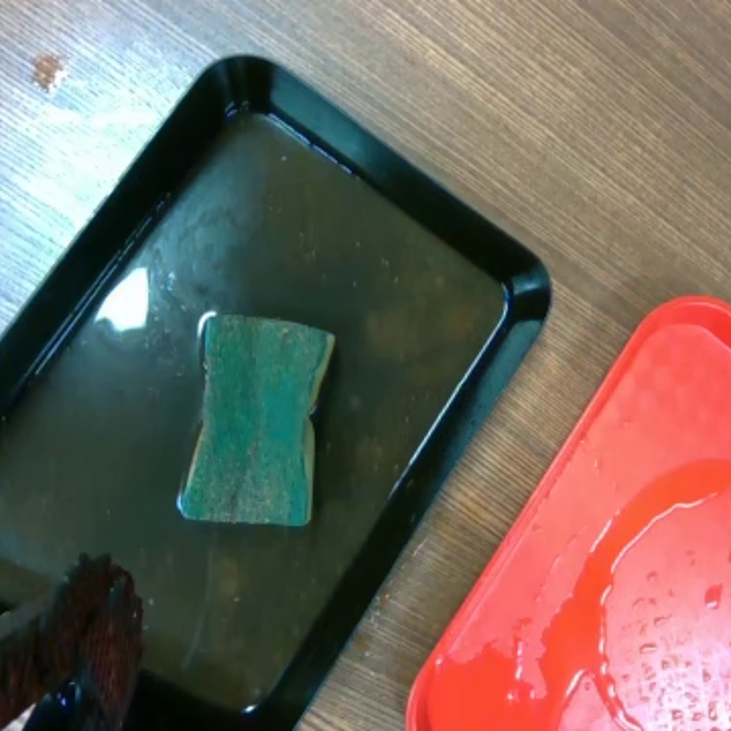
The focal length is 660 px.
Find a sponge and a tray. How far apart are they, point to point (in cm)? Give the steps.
Sponge: pixel (264, 354), depth ~ 29.3 cm
Tray: pixel (269, 220), depth ~ 32.0 cm
Gap in the image plane ~ 6.6 cm
Depth gap = 32.0 - 29.3 = 2.7 cm
Total distance = sqrt(gap in the image plane**2 + depth gap**2) = sqrt(6.6**2 + 2.7**2) = 7.1 cm
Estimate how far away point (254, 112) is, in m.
0.32
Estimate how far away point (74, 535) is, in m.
0.29
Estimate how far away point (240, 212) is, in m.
0.32
